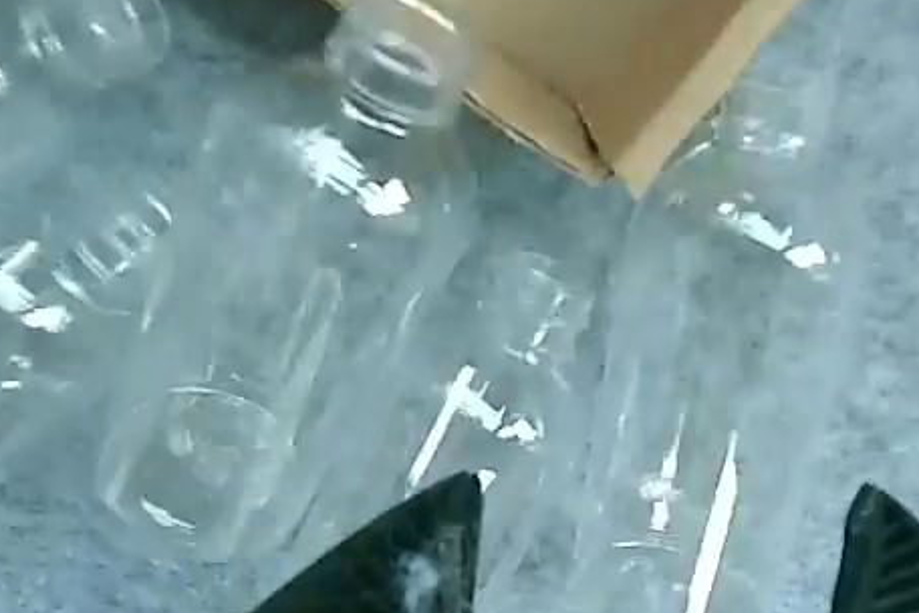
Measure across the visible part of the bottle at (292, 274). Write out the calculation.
Real size ≈ 5.0 cm
Edges: (185, 210), (401, 339)
Size in the image = √((401 − 185)² + (339 − 210)²) = 252 px
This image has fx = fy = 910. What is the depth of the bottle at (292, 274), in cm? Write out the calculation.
Distance from the camera = focal length × real size / size in the image = 910 × 5.0 / 252 = 18.1 cm
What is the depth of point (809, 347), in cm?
19.0
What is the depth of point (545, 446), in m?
0.20
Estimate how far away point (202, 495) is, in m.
0.20
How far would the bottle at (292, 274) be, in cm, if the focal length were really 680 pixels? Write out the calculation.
Distance from the camera = focal length × real size / size in the image = 680 × 5.0 / 252 = 13.5 cm
